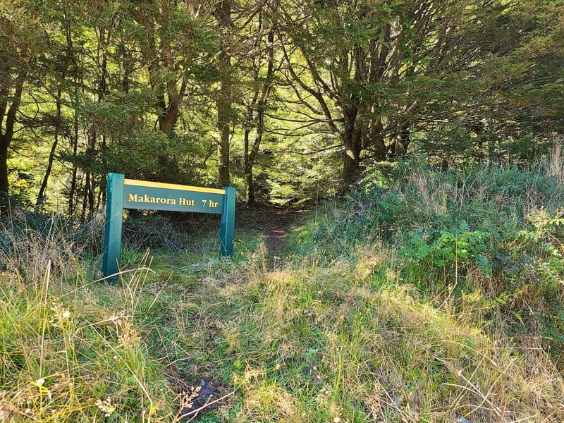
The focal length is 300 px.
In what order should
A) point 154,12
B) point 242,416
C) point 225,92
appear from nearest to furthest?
point 242,416 → point 154,12 → point 225,92

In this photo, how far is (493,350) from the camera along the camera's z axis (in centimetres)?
222

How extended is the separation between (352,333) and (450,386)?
714 mm

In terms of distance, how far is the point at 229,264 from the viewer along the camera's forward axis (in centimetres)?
378

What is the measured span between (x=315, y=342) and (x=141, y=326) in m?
1.36

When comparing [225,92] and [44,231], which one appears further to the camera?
[225,92]

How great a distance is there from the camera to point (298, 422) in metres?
1.68

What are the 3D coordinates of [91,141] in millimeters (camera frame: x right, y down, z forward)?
(-4288, -1577, 6707)

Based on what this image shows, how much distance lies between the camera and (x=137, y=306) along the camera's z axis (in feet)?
8.24

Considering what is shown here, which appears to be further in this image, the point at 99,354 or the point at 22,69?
the point at 22,69

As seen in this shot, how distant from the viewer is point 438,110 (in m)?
6.29

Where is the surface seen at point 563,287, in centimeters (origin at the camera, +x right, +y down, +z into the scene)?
(257, 70, 273)

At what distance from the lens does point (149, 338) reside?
2260mm

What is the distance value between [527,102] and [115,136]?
6.78m

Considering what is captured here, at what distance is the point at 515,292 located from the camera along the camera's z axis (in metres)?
2.68

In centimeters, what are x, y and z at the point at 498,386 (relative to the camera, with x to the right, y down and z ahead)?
(145, 118, 201)

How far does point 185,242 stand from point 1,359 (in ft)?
11.2

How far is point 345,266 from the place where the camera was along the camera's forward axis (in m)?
3.27

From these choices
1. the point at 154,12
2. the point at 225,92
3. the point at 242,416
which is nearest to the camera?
the point at 242,416

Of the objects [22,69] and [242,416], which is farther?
[22,69]

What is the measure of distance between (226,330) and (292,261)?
56.0 inches

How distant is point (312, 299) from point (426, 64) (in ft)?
19.9

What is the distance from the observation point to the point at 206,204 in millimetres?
4008
